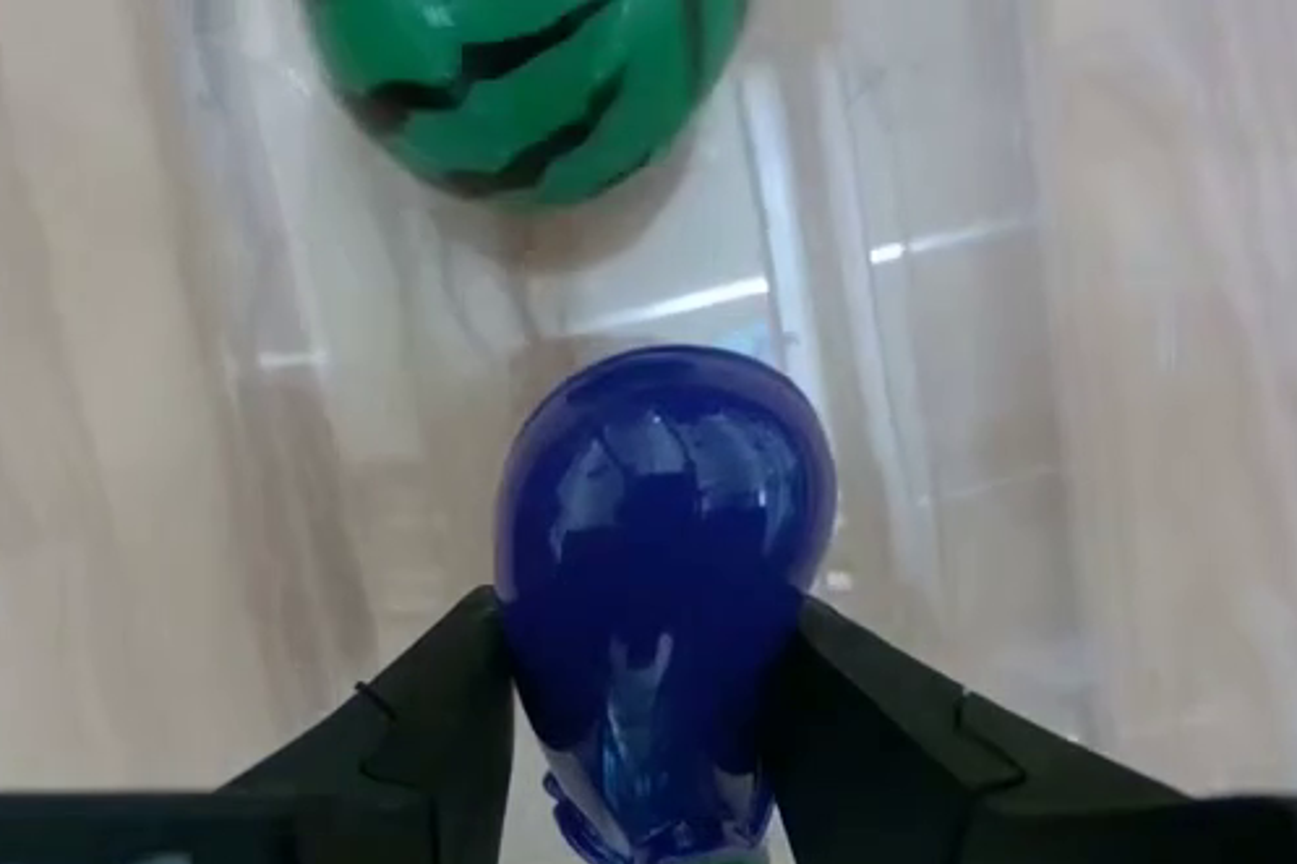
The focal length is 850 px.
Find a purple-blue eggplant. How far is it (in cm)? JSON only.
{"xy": [664, 525], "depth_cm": 8.2}
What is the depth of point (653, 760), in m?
0.088
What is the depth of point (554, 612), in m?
0.085
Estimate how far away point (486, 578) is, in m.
0.159
